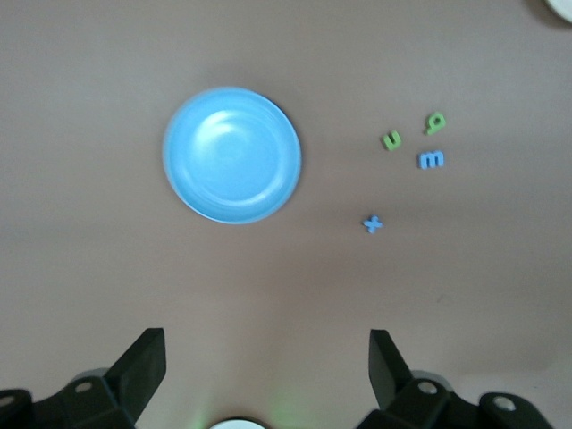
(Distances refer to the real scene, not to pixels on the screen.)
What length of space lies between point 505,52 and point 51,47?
2.159ft

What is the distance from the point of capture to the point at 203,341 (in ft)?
2.057

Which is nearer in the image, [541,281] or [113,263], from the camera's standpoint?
[113,263]

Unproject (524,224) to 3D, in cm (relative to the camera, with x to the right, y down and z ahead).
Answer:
(40.7, 1.1, 59.5)

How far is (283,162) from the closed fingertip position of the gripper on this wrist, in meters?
0.397

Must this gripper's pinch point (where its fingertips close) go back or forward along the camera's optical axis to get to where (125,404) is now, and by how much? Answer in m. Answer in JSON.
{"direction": "back", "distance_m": 0.045}

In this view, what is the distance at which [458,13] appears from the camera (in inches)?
19.53

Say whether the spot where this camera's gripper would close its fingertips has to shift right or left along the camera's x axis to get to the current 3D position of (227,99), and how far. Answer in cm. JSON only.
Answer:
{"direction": "left", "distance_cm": 7.9}

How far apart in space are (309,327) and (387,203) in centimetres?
26.2

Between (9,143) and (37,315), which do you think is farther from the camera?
(37,315)

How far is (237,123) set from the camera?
519 mm

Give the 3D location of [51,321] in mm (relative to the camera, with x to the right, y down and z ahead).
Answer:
(-415, 180, 599)

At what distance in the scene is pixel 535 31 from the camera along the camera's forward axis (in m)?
0.509

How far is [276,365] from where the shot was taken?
649 mm

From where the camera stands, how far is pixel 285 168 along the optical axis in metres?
0.534

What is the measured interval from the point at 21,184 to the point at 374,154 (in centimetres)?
55.2

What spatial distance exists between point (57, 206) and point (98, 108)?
170 millimetres

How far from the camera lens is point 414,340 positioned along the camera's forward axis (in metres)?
0.649

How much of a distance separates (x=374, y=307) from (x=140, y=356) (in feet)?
1.810

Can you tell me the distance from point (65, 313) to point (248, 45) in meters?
0.539

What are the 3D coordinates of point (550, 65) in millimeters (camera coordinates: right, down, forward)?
(398, -232, 523)

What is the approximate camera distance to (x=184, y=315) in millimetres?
610

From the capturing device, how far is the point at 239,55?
0.497 meters

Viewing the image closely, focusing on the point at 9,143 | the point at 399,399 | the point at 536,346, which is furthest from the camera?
the point at 536,346

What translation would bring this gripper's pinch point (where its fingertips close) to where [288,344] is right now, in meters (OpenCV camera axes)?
(0.009, 0.170, 0.473)

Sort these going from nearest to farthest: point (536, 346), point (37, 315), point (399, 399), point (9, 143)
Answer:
point (399, 399) < point (9, 143) < point (37, 315) < point (536, 346)

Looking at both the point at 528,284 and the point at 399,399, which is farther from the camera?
the point at 528,284
